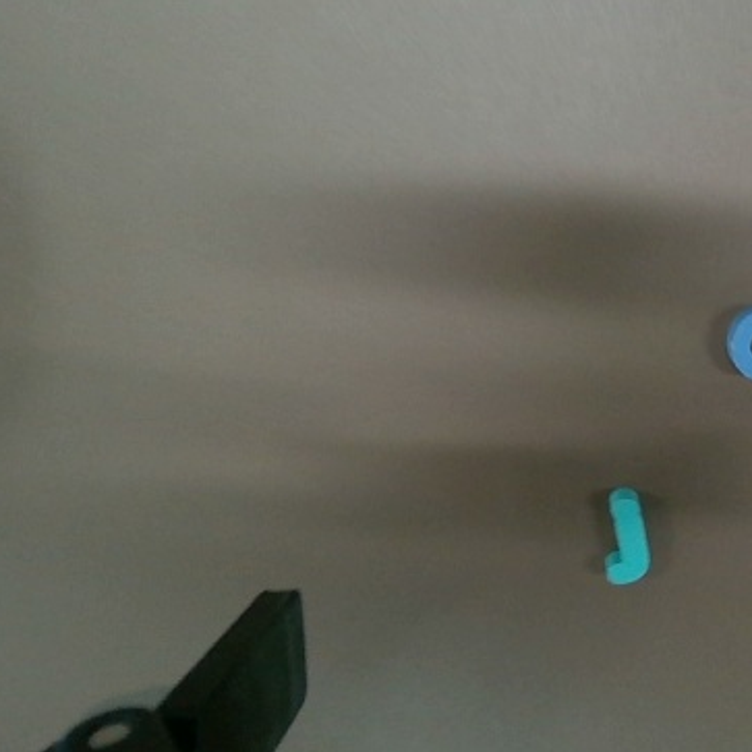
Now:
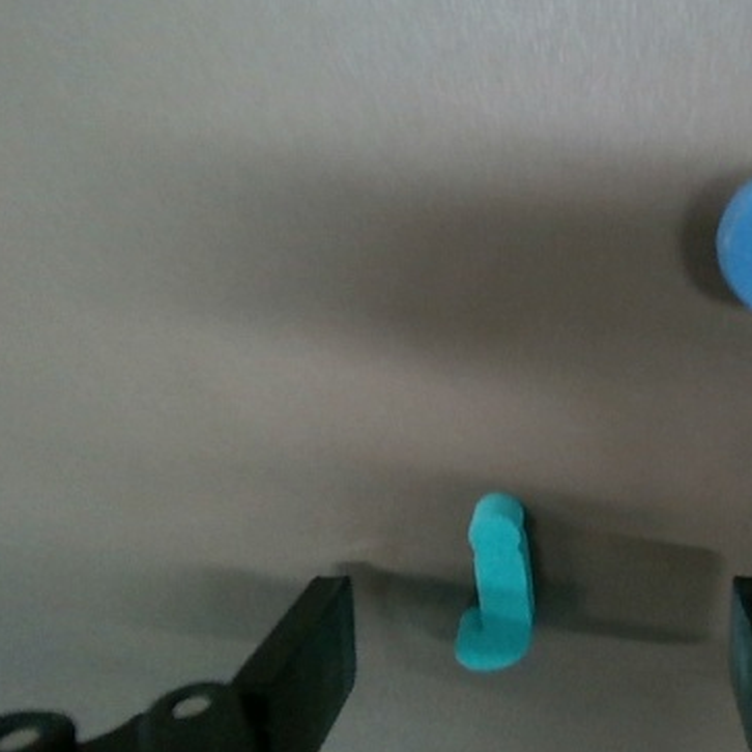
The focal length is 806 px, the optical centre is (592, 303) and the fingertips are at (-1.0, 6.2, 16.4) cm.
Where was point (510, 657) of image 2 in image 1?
[636, 575]
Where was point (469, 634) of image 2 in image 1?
[613, 565]
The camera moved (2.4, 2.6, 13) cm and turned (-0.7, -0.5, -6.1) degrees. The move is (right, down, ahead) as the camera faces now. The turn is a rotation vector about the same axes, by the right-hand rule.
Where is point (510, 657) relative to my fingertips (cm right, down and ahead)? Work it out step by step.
In image 1: (636, 575)
Lens distortion: small
Without the rotation = (636, 575) rotated by (0.7, 0.5, 6.1) degrees = (614, 568)
Shift in x = 614 - 510 = 104 px
Pixels from centre = 614 - 592 = 22 px
Depth = (focal length * move right - pixels from centre * move ahead) / shift = (806 * 2.4 - 22 * 13) / 104 = (1934.4 - 286) / 104 = 1648.4 / 104 = 15.9 cm
Right of the camera = (x - centre x) * depth / focal length = (510 - 592) * 15.9 / 806 = -1.6 cm
Down from the camera = (y - centre y) * depth / focal length = (657 - 303) * 15.9 / 806 = 7.0 cm
From the fingertips = (right, down, depth) - fingertips = (-1.6, 7.0, 15.9) - (-1.0, 6.2, 16.4) = (-0.6, 0.8, -0.5) cm
Would the fingertips close on that exact spot? yes
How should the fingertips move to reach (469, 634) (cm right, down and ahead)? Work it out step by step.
In image 1: (613, 565)
Lens distortion: small
Without the rotation = (613, 565) rotated by (0.7, 0.5, 6.1) degrees = (593, 555)
Shift in x = 593 - 469 = 124 px
Pixels from centre = 593 - 592 = 1 px
Depth = (focal length * move right - pixels from centre * move ahead) / shift = (806 * 2.4 - 1 * 13) / 124 = (1934.4 - 13) / 124 = 1921.4 / 124 = 15.5 cm
Right of the camera = (x - centre x) * depth / focal length = (469 - 592) * 15.5 / 806 = -2.4 cm
Down from the camera = (y - centre y) * depth / focal length = (634 - 303) * 15.5 / 806 = 6.4 cm
From the fingertips = (right, down, depth) - fingertips = (-2.4, 6.4, 15.5) - (-1.0, 6.2, 16.4) = (-1.4, 0.2, -0.9) cm
Would the fingertips close on that exact spot? yes
